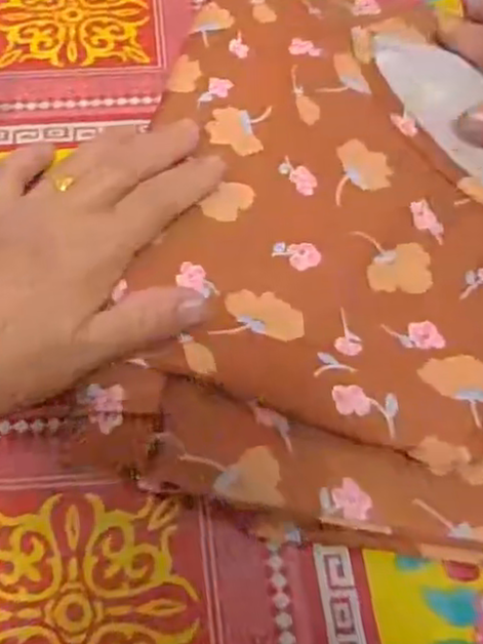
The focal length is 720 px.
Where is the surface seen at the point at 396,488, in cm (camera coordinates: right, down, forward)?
(5.3, 5.7, 27.1)

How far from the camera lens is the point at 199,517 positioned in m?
0.272

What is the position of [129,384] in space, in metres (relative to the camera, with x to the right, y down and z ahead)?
(-0.043, 0.023, 0.272)

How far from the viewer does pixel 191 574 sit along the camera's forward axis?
265 mm

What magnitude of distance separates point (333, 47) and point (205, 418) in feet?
0.670

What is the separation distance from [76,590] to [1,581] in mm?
27

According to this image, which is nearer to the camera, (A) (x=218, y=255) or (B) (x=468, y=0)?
(A) (x=218, y=255)

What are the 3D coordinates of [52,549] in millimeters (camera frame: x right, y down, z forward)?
(-70, 82, 263)

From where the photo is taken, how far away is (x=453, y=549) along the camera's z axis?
269 mm

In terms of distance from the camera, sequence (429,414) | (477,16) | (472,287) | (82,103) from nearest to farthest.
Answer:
(429,414), (472,287), (82,103), (477,16)

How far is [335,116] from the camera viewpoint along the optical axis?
34.2 centimetres

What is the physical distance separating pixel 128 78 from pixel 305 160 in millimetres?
107

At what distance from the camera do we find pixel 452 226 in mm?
324

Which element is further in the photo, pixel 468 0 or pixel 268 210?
pixel 468 0

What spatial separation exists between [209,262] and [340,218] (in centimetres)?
6.3

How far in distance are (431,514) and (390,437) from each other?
0.095 ft

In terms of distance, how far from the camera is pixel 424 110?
1.155 feet

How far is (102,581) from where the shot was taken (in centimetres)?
26.0

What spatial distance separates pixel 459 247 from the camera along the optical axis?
0.318m

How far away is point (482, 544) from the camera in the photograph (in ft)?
0.880

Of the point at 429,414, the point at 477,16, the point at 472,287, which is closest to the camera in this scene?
the point at 429,414

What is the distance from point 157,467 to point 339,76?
0.684ft
